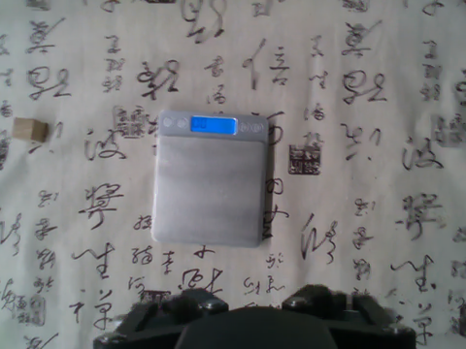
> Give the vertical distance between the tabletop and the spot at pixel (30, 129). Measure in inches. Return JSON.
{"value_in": 0.7}
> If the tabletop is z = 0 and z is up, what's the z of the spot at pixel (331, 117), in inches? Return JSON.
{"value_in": 0.0}
